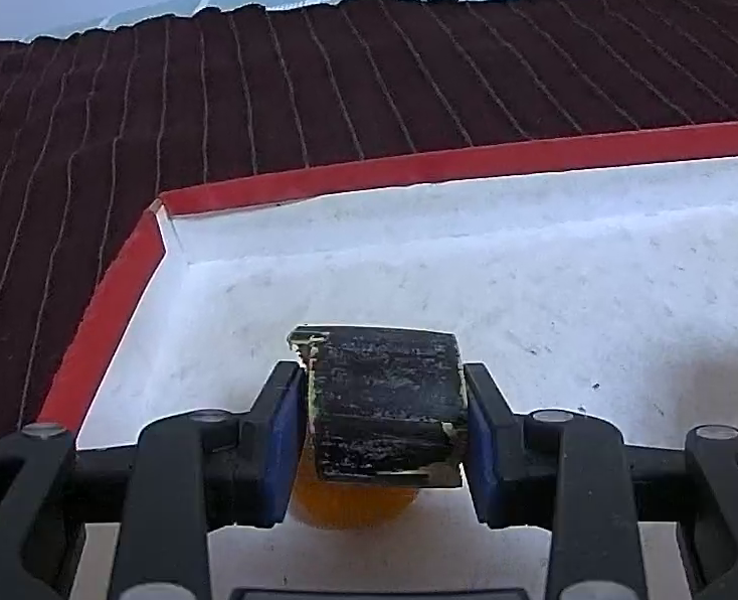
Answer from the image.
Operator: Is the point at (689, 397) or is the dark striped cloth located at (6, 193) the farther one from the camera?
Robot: That would be the dark striped cloth located at (6, 193).
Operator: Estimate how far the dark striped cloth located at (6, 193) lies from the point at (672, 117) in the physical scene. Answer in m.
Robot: Estimated: 0.342 m.
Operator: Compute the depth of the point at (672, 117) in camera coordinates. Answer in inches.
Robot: 12.6 in from the camera.
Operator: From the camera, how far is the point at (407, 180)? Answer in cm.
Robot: It's roughly 26.8 cm from the lens.
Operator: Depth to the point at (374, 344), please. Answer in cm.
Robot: Its depth is about 14.1 cm.
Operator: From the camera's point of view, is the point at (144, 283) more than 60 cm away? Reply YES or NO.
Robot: NO.
